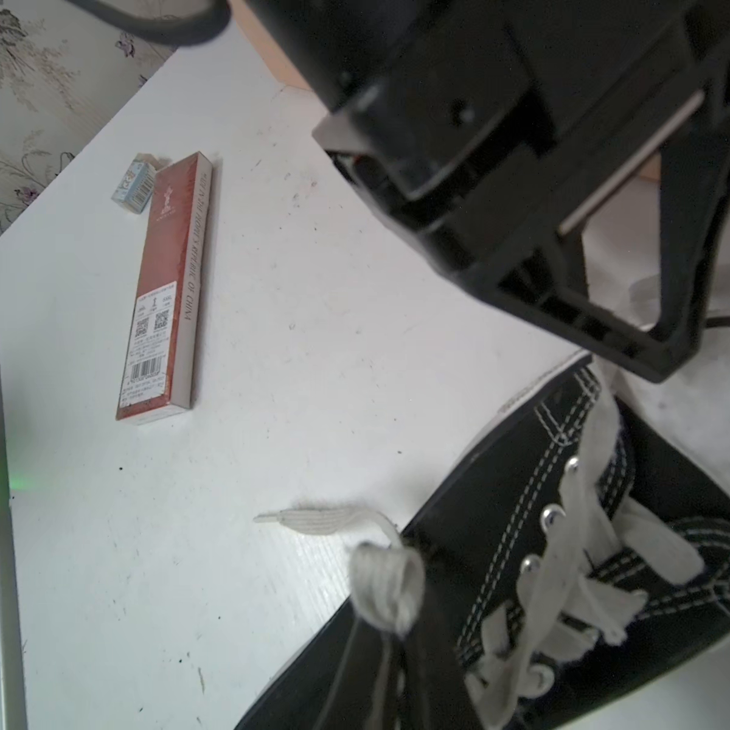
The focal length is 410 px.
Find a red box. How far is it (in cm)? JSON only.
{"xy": [162, 338], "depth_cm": 25.8}
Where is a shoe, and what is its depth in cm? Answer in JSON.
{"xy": [628, 521], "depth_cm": 11.7}
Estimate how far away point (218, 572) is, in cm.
20.8
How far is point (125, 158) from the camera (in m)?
0.395
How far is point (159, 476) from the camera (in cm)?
24.5
